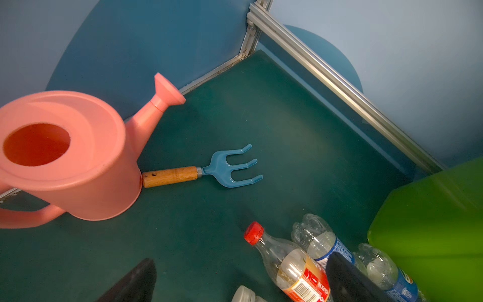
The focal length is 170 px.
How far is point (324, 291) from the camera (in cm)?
22.2
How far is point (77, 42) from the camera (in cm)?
19.8
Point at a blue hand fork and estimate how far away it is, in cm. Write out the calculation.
Position in the image: (220, 169)
Opposite edges: (148, 187), (256, 162)
Apparent size = √((256 − 148)² + (187 − 162)²) = 111 px
Actual size ≈ 19.2 cm
Depth = focal length × actual size / apparent size = 170 × 19.2 / 111 = 29.4 cm
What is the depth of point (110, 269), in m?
0.208
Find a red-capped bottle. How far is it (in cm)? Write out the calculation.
Position in the image: (295, 273)
Opposite edges: (273, 281), (303, 250)
Apparent size = √((303 − 273)² + (281 − 250)²) = 43 px
Actual size ≈ 5.7 cm
Depth = focal length × actual size / apparent size = 170 × 5.7 / 43 = 22.5 cm
